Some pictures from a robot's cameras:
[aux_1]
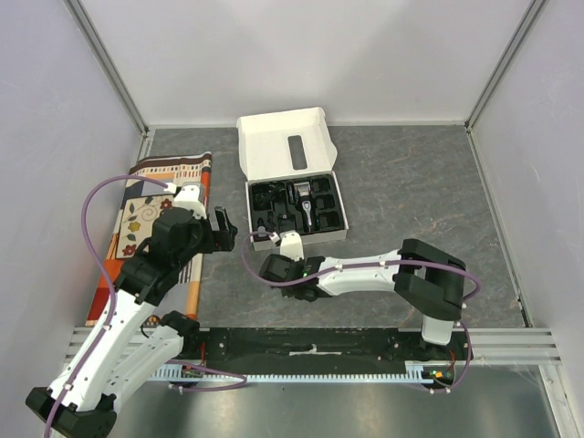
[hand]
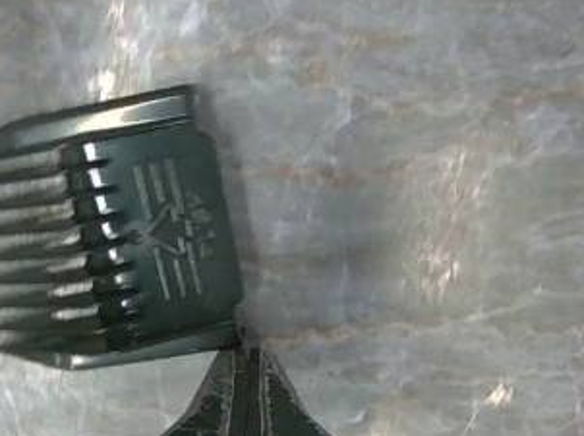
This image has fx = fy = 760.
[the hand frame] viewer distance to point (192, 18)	138 millimetres
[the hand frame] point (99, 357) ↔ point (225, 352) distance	24 millimetres
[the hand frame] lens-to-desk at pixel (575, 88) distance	139 millimetres
